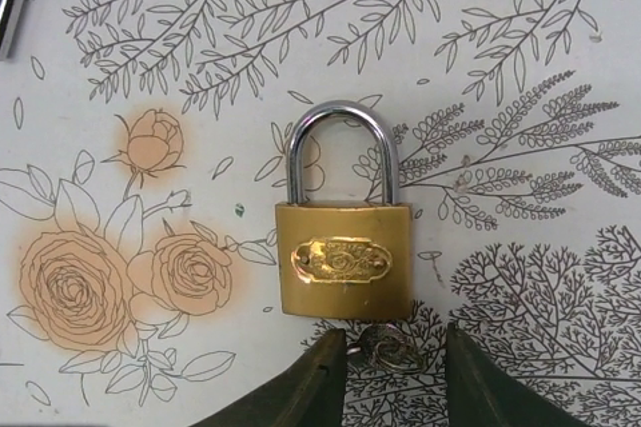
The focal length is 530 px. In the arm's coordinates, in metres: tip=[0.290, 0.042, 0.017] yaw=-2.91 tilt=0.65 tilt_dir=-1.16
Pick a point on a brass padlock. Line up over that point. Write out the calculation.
Brass padlock: at (343, 252)
Spot straight below the gripper: (398, 332)
Offset right in the image ≈ -0.012 m
Offset up in the image ≈ 0.027 m
Image right, in the arm's axes = (cos(yaw), sin(yaw)) = (cos(-2.91), sin(-2.91)) = (-0.973, -0.230)
Image up, in the arm's axes = (-sin(yaw), cos(yaw)) = (0.230, -0.973)
Move = offset right * image right + offset up * image up = -0.012 * (-0.973, -0.230) + 0.027 * (0.230, -0.973) = (0.018, -0.024) m
Goal = tip + move = (0.290, 0.042) + (0.018, -0.024) = (0.308, 0.018) m
Length of the move = sqrt(0.018^2 + (-0.024)^2) = 0.030 m
Lined up before moving (within 0.02 m)? 0.030 >= 0.02, so no
